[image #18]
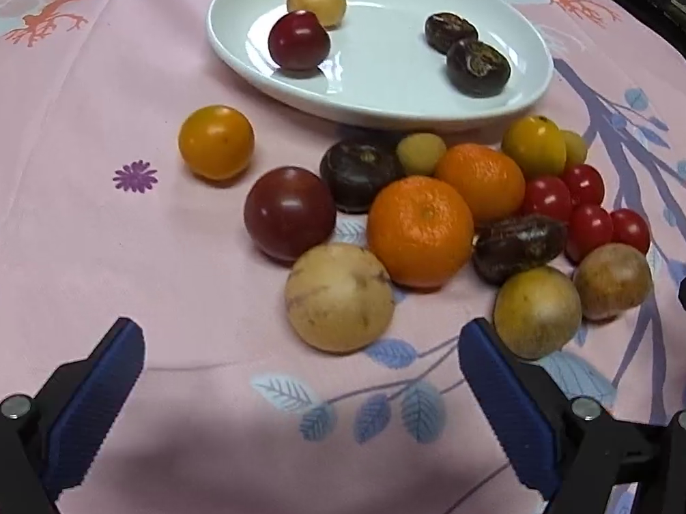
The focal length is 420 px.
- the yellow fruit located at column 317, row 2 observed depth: 291 millimeters
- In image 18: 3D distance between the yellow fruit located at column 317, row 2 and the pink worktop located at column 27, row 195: 241 millimeters
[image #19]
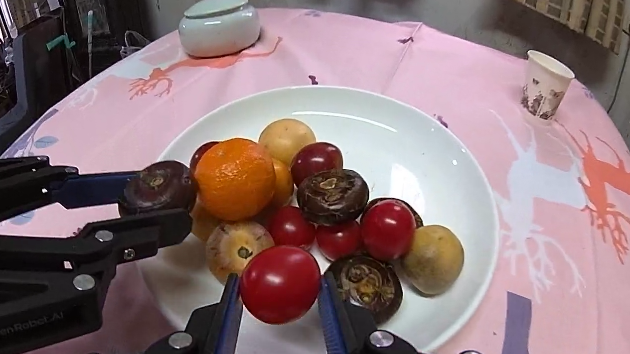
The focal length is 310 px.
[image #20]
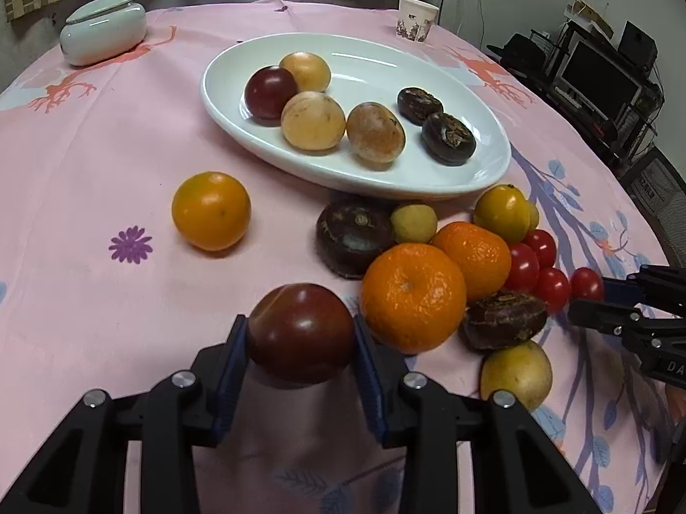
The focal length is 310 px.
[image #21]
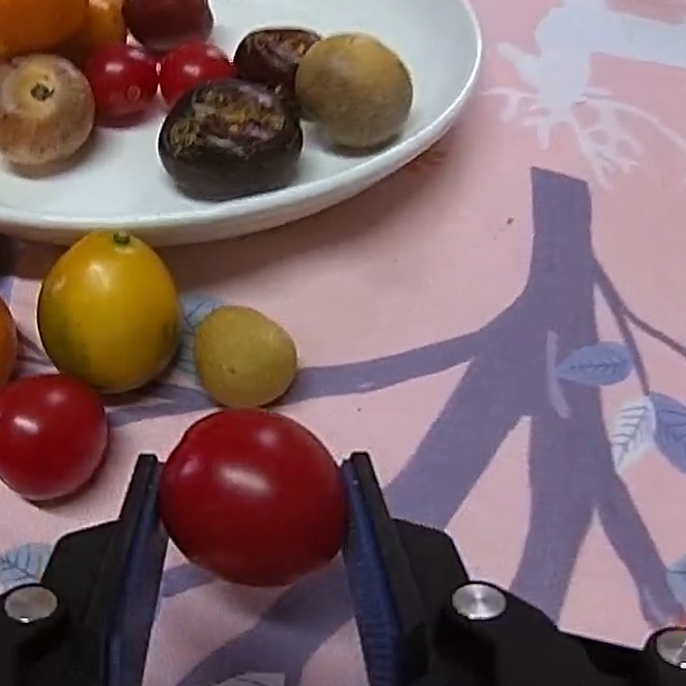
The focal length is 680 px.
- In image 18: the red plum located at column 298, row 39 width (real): 39 millimeters
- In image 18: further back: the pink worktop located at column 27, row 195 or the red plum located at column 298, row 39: the red plum
